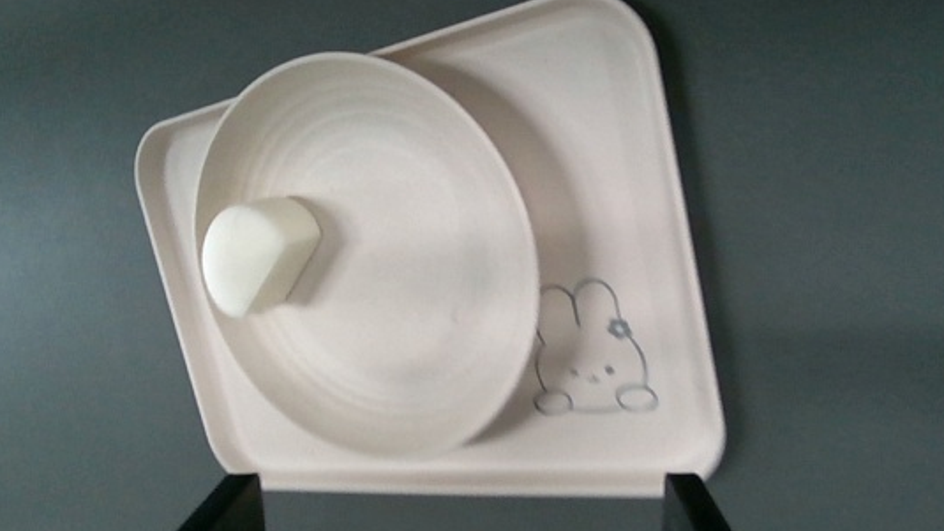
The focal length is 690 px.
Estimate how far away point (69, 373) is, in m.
0.478
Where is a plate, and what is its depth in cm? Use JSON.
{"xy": [394, 350], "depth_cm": 35.5}
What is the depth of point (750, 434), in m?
0.292
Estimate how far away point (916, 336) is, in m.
0.259
